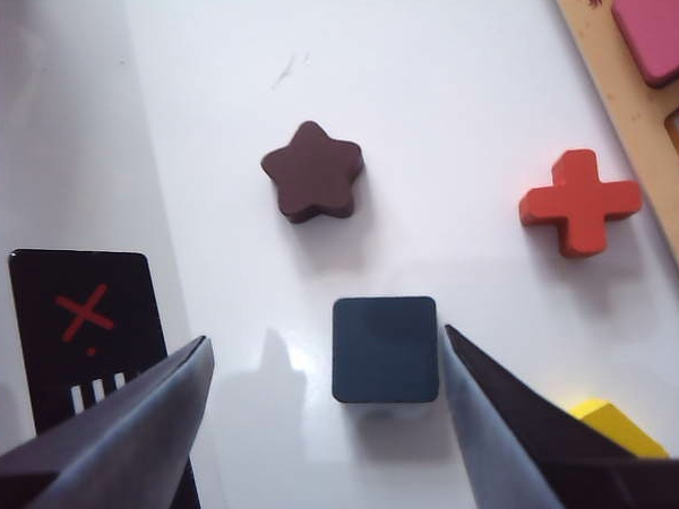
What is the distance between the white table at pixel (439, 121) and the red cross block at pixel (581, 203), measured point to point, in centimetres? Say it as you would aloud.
Five centimetres.
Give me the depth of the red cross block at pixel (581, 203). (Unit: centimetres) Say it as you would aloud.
Fifteen centimetres.
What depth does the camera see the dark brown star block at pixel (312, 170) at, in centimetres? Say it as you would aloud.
Seventeen centimetres.
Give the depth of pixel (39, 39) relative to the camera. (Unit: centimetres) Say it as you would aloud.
Twenty-five centimetres.
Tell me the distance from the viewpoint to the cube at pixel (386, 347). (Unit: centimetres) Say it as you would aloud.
Fifteen centimetres.
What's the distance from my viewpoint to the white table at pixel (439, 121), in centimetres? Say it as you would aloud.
Eighteen centimetres.
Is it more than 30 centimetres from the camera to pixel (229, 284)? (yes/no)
No.
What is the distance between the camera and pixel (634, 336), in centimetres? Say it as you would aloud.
Sixteen centimetres.
